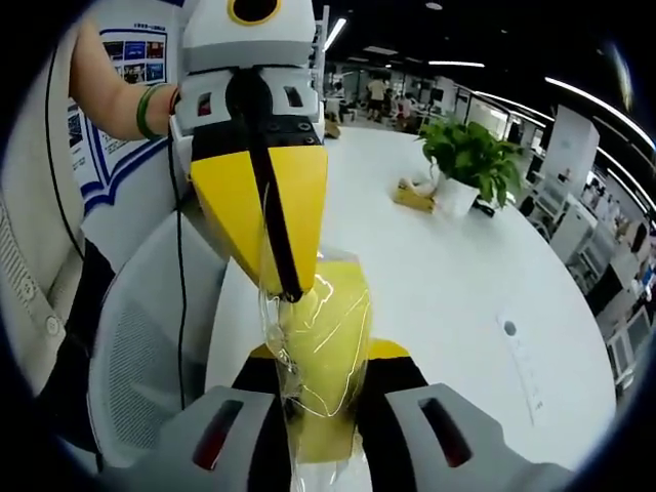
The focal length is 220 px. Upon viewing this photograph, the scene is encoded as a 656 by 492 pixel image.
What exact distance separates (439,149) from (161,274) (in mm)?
762

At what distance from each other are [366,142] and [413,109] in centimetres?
443.4

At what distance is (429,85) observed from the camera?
4.138 metres

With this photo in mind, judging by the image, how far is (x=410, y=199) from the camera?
25.01 inches

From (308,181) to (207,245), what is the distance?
410mm

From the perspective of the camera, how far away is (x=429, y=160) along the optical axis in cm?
71.8

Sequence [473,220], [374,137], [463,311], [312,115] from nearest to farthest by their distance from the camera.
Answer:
[312,115] < [463,311] < [473,220] < [374,137]

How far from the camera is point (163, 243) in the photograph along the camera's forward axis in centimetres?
29.1

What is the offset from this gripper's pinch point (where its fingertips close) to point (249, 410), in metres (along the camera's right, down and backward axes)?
(-0.036, -0.004, 0.080)

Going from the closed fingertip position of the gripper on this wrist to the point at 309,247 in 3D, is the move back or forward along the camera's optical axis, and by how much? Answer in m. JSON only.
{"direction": "back", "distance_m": 0.068}

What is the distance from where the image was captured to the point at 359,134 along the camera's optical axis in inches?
54.74

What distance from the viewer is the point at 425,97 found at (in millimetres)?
4372

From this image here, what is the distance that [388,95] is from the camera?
15.186 feet

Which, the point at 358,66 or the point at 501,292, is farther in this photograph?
the point at 358,66

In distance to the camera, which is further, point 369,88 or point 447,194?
point 369,88

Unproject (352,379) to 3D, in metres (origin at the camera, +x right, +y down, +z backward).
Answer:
(0.008, 0.050, -0.067)

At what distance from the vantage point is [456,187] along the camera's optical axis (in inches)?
22.12

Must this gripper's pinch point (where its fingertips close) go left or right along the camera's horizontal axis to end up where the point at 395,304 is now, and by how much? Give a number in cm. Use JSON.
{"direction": "right", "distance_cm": 11.3}

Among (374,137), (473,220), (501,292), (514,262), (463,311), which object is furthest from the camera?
(374,137)

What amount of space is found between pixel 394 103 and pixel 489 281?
560.8 centimetres

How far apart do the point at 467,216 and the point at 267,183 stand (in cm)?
78.3

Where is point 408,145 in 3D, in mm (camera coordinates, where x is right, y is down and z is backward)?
(543, -667, -1316)

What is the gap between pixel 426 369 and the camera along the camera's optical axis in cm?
28.5

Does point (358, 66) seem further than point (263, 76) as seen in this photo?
Yes

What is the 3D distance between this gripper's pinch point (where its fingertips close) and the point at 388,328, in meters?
0.257

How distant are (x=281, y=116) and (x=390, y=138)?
1.548 meters

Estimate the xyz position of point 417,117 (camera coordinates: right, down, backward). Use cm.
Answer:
(214.5, -303.2, -432.5)
